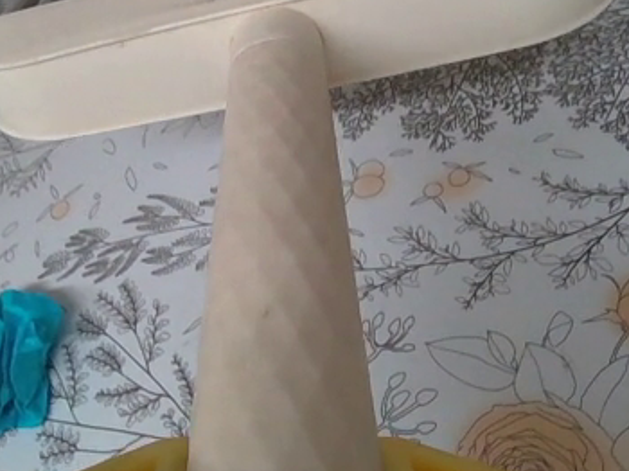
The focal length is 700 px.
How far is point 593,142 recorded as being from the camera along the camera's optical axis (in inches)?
8.54

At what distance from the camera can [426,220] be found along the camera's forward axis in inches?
8.85

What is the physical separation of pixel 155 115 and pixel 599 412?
132 mm

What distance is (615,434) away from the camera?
0.18 m

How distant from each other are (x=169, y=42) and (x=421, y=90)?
125 mm

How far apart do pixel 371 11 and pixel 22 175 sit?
0.716 ft

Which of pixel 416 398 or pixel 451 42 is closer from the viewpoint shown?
pixel 451 42

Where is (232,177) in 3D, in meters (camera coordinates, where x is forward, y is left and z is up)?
(0.111, 0.013, 0.009)

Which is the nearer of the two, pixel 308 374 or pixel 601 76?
pixel 308 374

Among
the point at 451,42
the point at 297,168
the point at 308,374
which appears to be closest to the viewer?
the point at 308,374

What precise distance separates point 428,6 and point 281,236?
0.241 feet

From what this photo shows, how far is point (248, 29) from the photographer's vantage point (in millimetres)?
142

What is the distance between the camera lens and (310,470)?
0.07 metres

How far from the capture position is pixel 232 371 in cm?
8.4

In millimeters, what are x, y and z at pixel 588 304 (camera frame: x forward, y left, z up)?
(195, -74, -19)

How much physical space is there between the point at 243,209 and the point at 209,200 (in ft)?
0.53

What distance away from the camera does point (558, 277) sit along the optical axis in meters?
0.20

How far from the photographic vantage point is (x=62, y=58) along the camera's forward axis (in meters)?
0.15

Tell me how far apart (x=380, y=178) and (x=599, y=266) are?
7.5cm

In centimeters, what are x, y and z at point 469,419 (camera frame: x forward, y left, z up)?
(19.2, -4.1, -4.9)

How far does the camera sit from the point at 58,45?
0.15 meters

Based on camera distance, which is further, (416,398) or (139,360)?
(139,360)

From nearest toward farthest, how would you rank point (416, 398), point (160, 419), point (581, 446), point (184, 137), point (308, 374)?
point (308, 374)
point (581, 446)
point (416, 398)
point (160, 419)
point (184, 137)
